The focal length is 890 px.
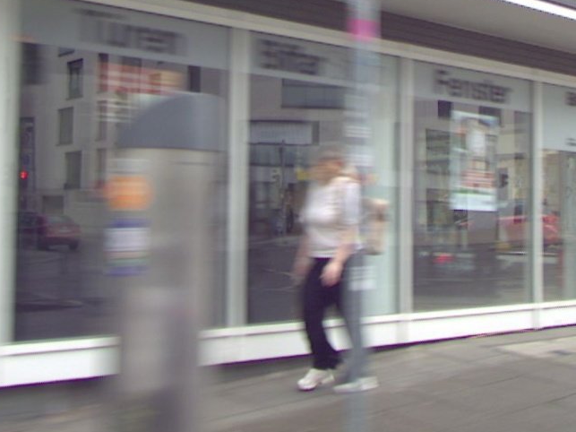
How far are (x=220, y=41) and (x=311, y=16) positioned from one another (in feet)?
3.00

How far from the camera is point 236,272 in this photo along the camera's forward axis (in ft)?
22.1

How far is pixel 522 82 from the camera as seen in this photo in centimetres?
848

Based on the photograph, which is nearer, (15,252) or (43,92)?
(15,252)

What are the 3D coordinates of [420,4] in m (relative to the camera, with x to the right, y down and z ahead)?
(1.09, -1.69, 7.36)

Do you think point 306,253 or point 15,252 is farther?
point 306,253

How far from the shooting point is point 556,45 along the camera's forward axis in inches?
349

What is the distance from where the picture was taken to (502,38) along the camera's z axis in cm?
829

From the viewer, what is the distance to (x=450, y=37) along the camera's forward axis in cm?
783

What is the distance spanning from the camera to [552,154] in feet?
28.4

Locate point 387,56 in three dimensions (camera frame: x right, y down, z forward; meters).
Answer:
(0.83, -1.29, 7.49)

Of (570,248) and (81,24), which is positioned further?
(570,248)

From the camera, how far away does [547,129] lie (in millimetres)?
8685

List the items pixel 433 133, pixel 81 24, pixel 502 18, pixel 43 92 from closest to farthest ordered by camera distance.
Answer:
pixel 81 24, pixel 502 18, pixel 43 92, pixel 433 133

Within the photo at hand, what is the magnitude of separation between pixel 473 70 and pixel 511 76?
54 centimetres

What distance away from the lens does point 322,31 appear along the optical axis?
679cm

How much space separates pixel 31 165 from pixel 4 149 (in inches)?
1095

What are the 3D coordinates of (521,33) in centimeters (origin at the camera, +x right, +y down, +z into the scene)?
(222, -167, 851)

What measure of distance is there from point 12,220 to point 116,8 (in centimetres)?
146

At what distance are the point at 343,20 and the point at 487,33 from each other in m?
1.81

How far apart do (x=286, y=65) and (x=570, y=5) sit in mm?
2666

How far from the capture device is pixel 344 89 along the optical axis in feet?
25.2

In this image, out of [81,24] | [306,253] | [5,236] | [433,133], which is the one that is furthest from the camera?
[433,133]
